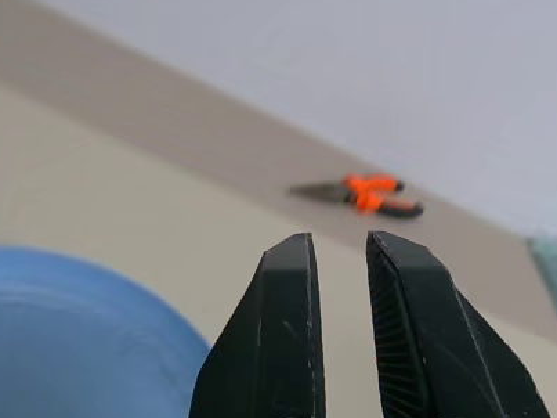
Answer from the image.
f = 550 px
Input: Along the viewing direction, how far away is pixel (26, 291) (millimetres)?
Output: 251
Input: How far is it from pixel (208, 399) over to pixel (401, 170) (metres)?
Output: 0.565
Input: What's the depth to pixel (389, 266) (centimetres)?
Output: 8.1
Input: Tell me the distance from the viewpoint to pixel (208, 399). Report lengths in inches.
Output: 2.5
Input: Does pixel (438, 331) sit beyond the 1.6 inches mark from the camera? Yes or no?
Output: yes
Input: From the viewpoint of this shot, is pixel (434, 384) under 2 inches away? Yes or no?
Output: no
